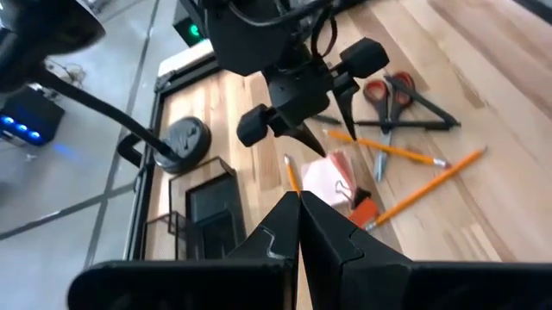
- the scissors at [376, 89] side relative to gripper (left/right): Right
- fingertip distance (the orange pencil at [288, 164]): 35.4 centimetres
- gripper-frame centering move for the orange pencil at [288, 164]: Right: 0.6 centimetres, then down: 11.4 centimetres
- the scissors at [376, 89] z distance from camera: 47.1 centimetres
